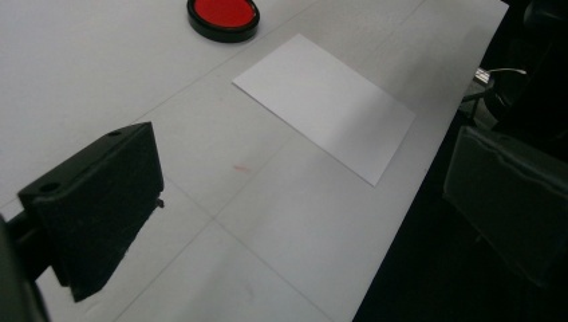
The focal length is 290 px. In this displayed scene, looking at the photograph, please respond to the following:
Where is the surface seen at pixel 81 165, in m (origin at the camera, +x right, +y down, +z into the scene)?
(-0.044, 0.001, 0.062)

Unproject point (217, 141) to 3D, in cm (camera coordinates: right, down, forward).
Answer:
(-4.8, -1.4, 21.7)

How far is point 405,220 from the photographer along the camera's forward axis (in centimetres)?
22.8

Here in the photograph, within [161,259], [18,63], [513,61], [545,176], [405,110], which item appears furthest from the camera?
[513,61]

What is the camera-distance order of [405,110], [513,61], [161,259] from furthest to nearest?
[513,61], [405,110], [161,259]

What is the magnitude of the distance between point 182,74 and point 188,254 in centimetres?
14.7

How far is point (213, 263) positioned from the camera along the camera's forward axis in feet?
0.572

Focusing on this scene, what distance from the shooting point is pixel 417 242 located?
22.3 centimetres

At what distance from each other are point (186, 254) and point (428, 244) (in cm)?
17.8

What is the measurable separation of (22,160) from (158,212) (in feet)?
0.294

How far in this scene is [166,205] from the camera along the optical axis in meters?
0.184

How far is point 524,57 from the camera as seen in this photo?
0.823 m

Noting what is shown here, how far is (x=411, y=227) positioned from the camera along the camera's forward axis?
228mm

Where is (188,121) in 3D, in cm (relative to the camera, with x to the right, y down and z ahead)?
(-7.2, -3.0, 22.0)

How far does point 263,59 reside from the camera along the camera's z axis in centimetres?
27.1

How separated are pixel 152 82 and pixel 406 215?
22.9cm

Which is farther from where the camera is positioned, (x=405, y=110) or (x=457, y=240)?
(x=405, y=110)

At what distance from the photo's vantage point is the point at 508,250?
0.062 metres

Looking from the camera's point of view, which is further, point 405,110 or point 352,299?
point 405,110

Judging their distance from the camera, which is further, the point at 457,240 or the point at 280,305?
the point at 457,240

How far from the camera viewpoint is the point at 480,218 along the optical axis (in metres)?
0.068

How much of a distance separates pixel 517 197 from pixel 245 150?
0.582ft

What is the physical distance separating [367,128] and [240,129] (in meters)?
0.114
